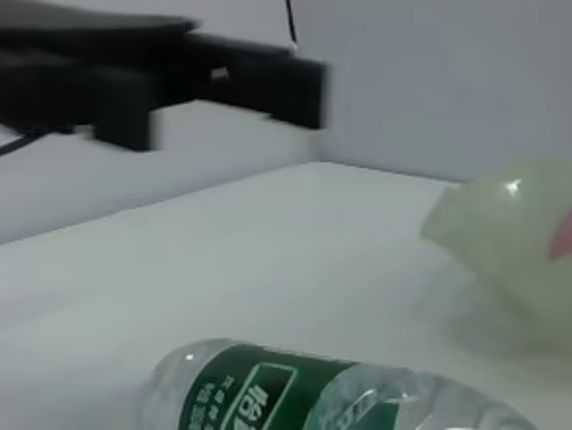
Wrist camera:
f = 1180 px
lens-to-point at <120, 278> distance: 75.5 cm
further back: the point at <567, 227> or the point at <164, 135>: the point at <164, 135>
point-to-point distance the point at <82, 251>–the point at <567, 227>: 40.2 cm
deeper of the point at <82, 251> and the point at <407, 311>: the point at <82, 251>
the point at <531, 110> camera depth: 77.1 cm
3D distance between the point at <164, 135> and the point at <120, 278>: 23.6 cm
